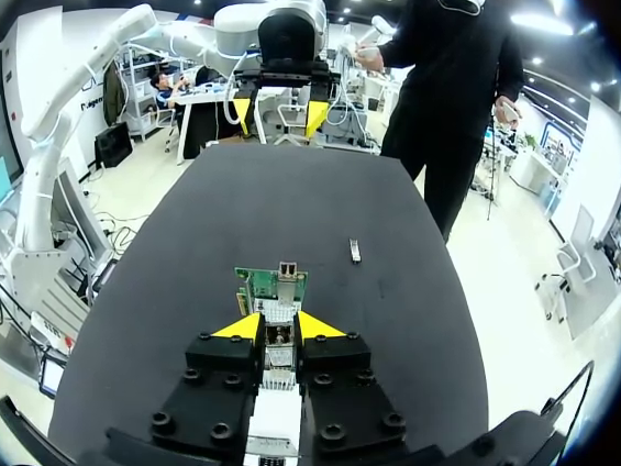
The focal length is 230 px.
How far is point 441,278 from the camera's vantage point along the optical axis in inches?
15.22

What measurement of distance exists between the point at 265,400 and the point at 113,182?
288.3cm

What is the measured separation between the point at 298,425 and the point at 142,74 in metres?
4.668

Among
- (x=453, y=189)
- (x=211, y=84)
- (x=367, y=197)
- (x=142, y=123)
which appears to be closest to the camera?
(x=367, y=197)

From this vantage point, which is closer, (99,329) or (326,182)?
(99,329)

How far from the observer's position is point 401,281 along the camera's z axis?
37.9cm

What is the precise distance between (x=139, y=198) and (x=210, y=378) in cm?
233.2

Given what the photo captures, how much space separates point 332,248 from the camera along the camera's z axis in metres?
0.424

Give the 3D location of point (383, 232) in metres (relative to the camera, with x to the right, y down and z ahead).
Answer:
(0.151, -0.001, 0.467)

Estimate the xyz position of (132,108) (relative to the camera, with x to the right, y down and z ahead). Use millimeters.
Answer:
(-2732, -1989, 2447)

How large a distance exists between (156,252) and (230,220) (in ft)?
0.548

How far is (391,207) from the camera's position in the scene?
536 mm

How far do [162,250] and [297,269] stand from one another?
264 mm

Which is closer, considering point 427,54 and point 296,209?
point 296,209

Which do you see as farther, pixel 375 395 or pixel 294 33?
pixel 294 33

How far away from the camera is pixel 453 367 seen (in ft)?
0.852

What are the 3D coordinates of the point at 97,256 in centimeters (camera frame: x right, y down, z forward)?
(-147.6, 17.3, 110.8)

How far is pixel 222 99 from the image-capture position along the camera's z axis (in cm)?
180.1

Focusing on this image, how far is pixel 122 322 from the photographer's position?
0.859ft

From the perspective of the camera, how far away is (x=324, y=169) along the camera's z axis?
25.21 inches

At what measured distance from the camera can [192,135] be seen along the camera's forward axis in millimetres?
2132

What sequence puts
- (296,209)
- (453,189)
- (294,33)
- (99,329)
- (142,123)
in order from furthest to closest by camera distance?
(142,123), (453,189), (296,209), (99,329), (294,33)

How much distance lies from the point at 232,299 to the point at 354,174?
47.2cm
